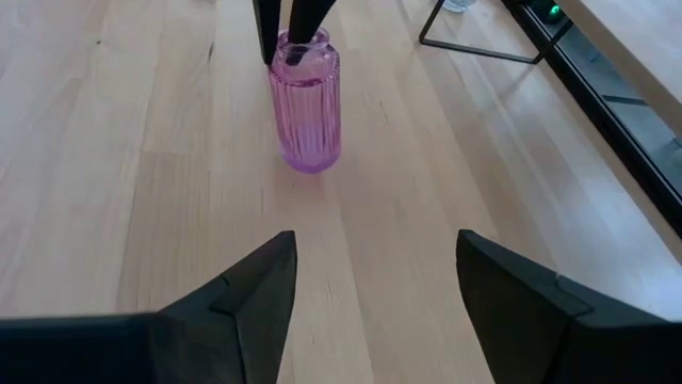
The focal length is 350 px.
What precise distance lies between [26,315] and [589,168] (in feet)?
1.662

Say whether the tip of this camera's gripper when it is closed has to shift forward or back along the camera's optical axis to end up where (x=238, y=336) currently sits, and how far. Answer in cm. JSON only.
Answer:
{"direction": "back", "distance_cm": 5.0}

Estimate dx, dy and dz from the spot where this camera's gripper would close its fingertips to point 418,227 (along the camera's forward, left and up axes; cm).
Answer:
(16.7, -5.2, -1.0)

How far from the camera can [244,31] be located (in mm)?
354

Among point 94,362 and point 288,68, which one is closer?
point 94,362

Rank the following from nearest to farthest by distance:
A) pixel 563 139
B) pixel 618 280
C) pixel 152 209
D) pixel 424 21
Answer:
pixel 152 209 → pixel 618 280 → pixel 563 139 → pixel 424 21

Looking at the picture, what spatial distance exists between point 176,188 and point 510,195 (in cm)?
29.0

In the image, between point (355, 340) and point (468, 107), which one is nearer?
point (355, 340)

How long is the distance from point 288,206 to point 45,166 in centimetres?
15.5

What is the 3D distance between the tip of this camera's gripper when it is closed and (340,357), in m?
0.125

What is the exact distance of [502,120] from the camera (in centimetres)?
39.9

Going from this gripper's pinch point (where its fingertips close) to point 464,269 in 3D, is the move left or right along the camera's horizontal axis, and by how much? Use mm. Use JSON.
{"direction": "right", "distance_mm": 25}

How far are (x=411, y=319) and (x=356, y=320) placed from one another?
0.039 m

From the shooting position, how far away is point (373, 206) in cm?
27.5

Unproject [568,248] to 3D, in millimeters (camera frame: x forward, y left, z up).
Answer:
(313, -208, -51)

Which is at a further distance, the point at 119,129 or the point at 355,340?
the point at 119,129

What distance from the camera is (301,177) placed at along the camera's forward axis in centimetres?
27.0

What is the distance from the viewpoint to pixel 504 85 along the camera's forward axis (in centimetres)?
44.6

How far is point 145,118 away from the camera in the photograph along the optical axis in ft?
0.851

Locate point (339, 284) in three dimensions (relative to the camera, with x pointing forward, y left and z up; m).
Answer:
(0.231, 0.001, -0.061)

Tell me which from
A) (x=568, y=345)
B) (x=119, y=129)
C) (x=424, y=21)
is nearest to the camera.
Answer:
(x=568, y=345)

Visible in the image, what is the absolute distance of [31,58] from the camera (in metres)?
0.261

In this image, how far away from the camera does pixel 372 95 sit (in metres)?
0.355

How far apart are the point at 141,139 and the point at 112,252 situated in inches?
3.46

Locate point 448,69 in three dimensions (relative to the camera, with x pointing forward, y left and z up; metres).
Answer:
(0.427, -0.133, 0.151)

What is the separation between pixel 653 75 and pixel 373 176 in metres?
0.191

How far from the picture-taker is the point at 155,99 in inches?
10.71
